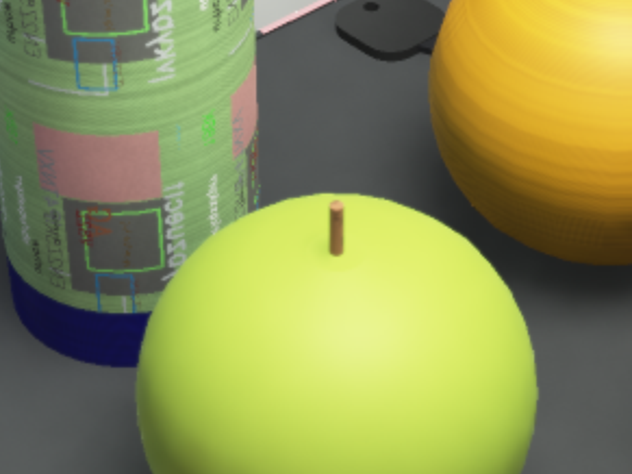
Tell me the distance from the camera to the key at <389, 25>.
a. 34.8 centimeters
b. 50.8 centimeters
b.
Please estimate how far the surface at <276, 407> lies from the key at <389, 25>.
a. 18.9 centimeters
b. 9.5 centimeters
a.
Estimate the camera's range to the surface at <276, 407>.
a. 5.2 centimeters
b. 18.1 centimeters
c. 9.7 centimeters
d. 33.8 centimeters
d.
